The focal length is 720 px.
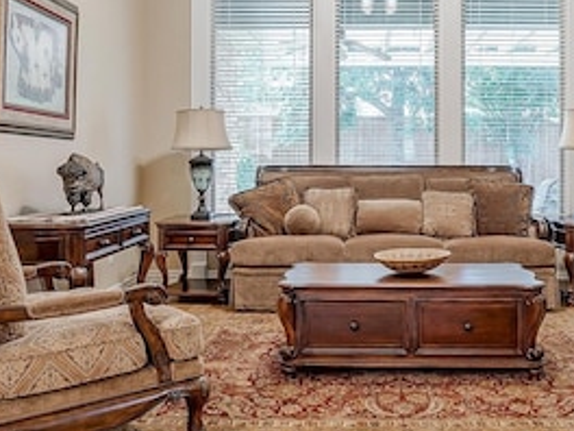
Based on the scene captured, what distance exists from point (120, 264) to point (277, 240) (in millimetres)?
1307

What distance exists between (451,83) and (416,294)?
2.85 m

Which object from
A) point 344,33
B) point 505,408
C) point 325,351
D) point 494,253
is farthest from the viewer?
point 344,33

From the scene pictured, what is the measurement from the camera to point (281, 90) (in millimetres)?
5983

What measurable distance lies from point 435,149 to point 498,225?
1006 mm

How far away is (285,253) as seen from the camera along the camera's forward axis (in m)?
4.85

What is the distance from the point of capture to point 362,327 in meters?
3.42

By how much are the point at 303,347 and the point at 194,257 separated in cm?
288

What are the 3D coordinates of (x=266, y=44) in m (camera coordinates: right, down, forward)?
(-0.15, -1.43, 5.98)

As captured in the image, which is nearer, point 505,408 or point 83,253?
point 505,408

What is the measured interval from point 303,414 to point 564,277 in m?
3.39

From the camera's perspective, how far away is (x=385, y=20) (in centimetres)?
580

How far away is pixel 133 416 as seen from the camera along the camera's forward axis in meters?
2.57

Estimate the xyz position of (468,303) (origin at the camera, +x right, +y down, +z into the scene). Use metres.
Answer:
(0.86, 0.41, 3.33)

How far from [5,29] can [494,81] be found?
11.9 ft

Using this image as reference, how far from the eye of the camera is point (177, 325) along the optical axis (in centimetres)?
265

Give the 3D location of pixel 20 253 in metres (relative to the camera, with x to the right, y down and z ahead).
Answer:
(-1.21, 0.16, 3.60)

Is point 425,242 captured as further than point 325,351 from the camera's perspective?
Yes

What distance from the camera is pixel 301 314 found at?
11.4 ft

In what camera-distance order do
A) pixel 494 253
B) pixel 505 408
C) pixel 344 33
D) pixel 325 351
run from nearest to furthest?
pixel 505 408 < pixel 325 351 < pixel 494 253 < pixel 344 33

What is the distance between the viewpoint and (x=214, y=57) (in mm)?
6049

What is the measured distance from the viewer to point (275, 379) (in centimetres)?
347

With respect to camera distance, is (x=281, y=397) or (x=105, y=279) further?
(x=105, y=279)
